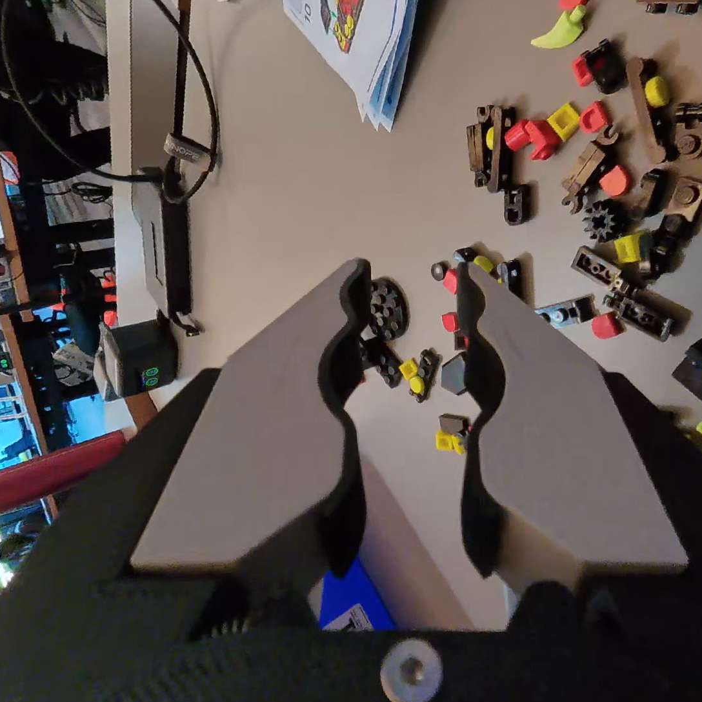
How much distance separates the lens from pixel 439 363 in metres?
0.242

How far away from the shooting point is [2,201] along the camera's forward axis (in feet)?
5.753

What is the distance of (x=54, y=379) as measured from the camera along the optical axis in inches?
103.57

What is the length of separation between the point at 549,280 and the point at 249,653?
0.157 meters

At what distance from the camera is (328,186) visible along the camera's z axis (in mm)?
276

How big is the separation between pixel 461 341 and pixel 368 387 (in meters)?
0.093

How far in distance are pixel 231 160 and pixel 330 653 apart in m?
0.358

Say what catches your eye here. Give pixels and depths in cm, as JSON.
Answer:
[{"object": "grey table", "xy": [312, 169], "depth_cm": 28.4}]

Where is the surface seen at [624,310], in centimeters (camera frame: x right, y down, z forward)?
(8.6, -1.3, 15.0)

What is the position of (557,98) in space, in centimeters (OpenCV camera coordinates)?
(6.7, -8.2, 15.4)

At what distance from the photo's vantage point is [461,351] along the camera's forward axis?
22.3 cm

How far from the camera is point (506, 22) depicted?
0.161 metres

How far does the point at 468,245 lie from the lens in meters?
0.205

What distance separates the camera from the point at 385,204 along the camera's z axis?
240 millimetres
